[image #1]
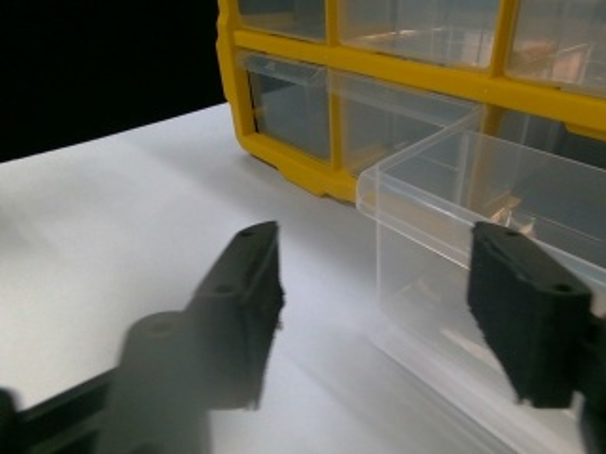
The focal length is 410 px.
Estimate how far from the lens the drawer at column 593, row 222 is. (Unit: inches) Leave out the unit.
7.5
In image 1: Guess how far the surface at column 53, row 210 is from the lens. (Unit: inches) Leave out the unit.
14.1
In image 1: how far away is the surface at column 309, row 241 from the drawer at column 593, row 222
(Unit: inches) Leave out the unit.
6.9
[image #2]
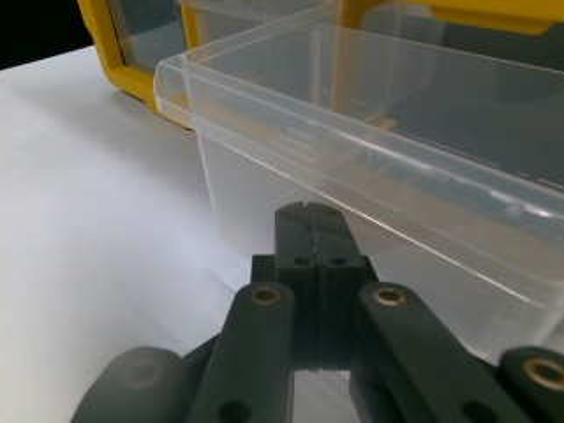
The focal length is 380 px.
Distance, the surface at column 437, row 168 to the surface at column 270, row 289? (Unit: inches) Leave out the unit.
1.5
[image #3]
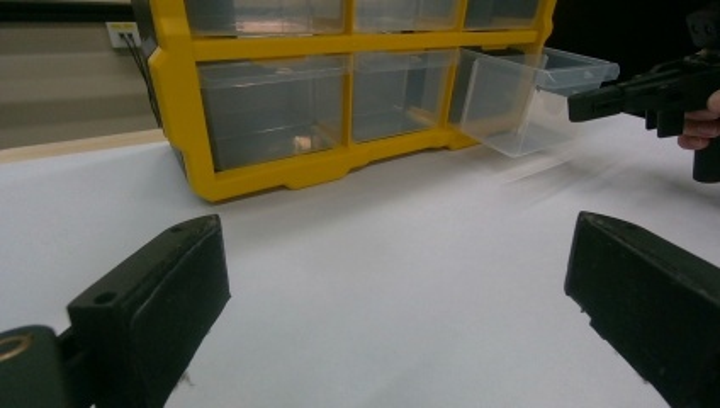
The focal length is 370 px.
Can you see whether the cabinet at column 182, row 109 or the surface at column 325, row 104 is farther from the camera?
surface at column 325, row 104
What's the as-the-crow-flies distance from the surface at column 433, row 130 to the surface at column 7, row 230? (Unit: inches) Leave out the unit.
14.2
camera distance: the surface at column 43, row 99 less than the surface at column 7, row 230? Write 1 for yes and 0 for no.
0
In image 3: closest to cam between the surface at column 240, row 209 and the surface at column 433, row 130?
surface at column 240, row 209
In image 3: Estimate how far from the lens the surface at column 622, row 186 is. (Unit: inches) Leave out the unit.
14.1
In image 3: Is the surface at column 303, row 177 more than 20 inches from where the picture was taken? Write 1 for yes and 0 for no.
0
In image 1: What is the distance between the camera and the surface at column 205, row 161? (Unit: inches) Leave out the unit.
16.6
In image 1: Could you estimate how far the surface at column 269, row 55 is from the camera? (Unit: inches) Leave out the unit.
13.0
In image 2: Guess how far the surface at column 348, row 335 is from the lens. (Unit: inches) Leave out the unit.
3.1
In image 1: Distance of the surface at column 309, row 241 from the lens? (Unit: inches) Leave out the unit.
11.7
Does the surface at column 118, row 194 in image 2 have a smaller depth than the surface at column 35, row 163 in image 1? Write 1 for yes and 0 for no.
1
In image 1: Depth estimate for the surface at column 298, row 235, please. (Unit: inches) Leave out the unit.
12.0
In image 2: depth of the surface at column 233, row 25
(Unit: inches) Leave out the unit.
9.0
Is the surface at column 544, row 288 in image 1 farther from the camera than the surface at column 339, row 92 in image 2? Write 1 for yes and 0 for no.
0
